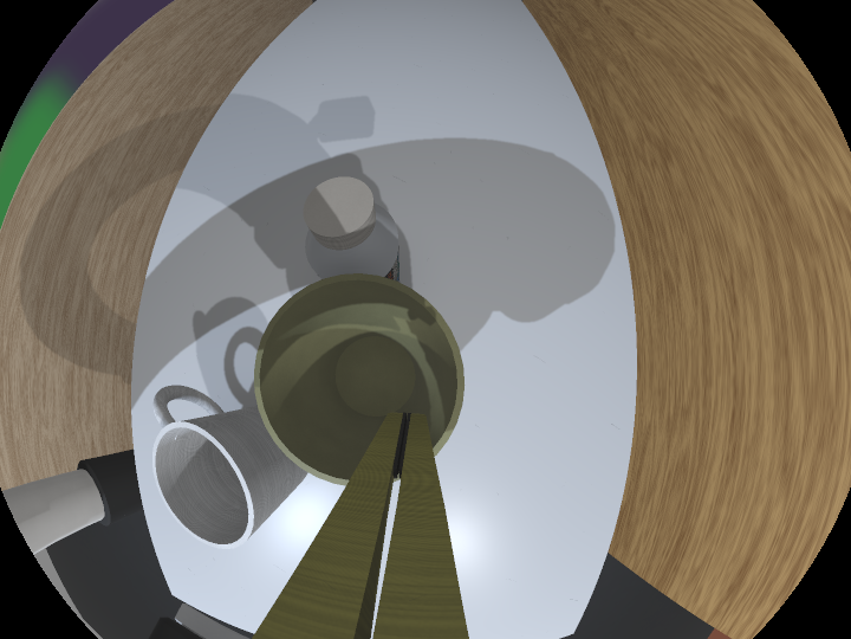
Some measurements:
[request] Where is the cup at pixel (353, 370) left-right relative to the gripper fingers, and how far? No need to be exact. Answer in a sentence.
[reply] The lateral offset of the cup at pixel (353, 370) from the gripper fingertips is 5 centimetres to the left.
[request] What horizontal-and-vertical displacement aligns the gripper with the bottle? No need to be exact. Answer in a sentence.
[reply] The planar move that aligns the end effector with the bottle is 2 centimetres to the left and 8 centimetres up.
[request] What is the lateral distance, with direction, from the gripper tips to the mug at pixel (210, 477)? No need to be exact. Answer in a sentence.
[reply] The lateral shift required before the jaws line up with the mug at pixel (210, 477) is 14 centimetres to the left.
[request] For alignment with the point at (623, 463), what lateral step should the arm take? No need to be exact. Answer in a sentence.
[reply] In the left-right direction, the point at (623, 463) is displaced from the claw by 19 centimetres to the right.
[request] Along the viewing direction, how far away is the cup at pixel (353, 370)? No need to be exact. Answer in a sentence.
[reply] From where the picture was taken, the cup at pixel (353, 370) is about 20 centimetres away.
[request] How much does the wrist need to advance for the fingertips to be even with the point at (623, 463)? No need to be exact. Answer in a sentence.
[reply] The point at (623, 463) lies ahead of the gripper tips, along the gripper axis, by 6 centimetres.
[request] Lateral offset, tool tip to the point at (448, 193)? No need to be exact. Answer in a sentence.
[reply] Taken left-right from the claw, the point at (448, 193) is located 2 centimetres to the right.
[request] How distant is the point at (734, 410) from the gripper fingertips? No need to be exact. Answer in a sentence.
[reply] Measured from the fingertips, the point at (734, 410) is 39 centimetres away.
